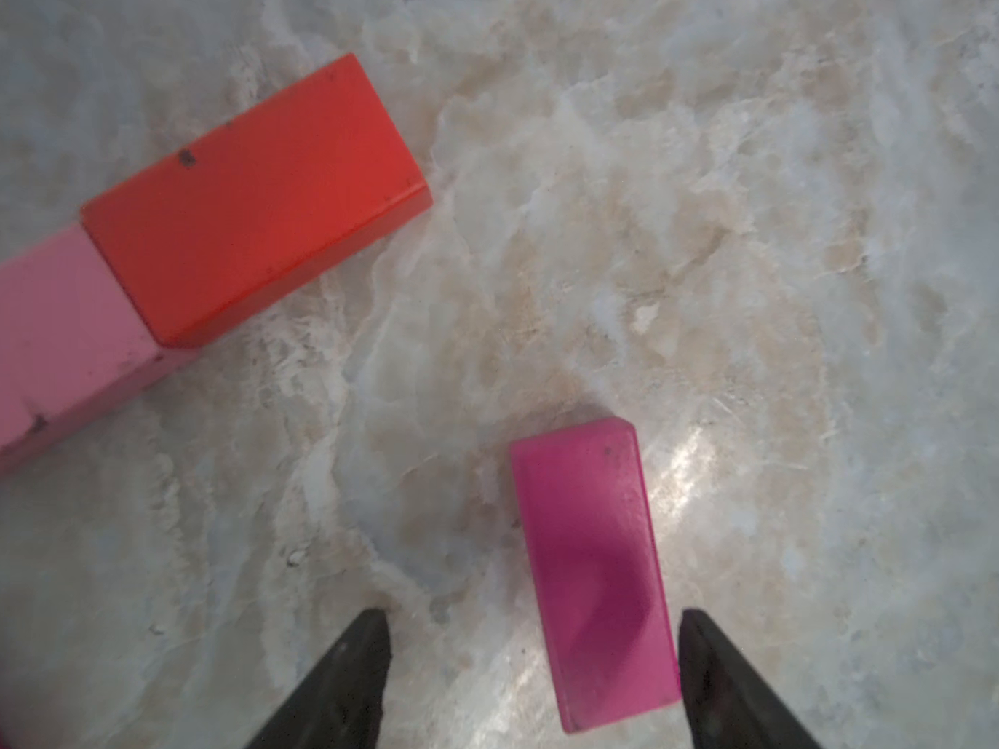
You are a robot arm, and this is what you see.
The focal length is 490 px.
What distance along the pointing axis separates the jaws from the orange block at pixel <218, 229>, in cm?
3.6
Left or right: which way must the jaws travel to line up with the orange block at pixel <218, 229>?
left
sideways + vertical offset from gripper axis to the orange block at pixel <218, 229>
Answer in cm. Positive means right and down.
-6.4, -6.4
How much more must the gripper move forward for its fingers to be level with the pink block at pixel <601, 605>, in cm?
0.9
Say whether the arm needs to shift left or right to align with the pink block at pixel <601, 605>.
right
